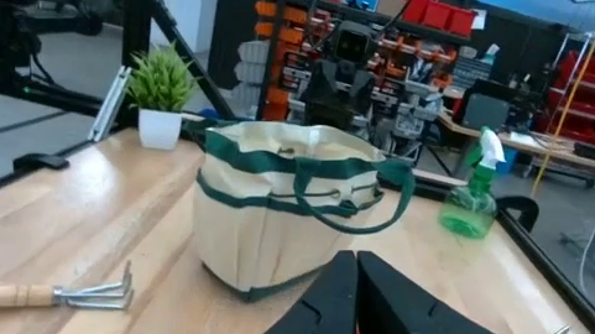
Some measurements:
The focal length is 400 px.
(1) Is moving up or moving down in the wrist cam view what aims the gripper at the wooden tool handle at (16, 295)?
Solution: down
(2) If I wanted my jaws lined up with the wooden tool handle at (16, 295), how far would I slide sideways (centimeters)? No need to be exact.
Solution: left by 25
(3) How far forward must the end effector still travel before its fingertips draw even with the wooden tool handle at (16, 295) (centimeters)? No need to be exact.
Solution: 17
